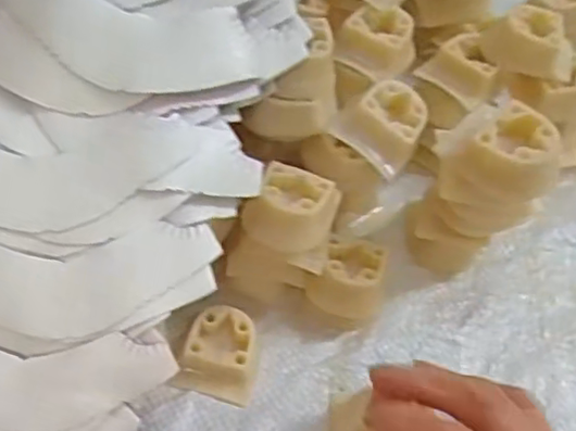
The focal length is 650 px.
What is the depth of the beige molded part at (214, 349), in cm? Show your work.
Opposite edges: (234, 307), (207, 395)
Actual size ≈ 4.3 cm
Apparent size = √((234 − 207)² + (395 − 307)²) = 92 px
Distance = focal length × actual size / apparent size = 650 × 4.3 / 92 = 30.4 cm
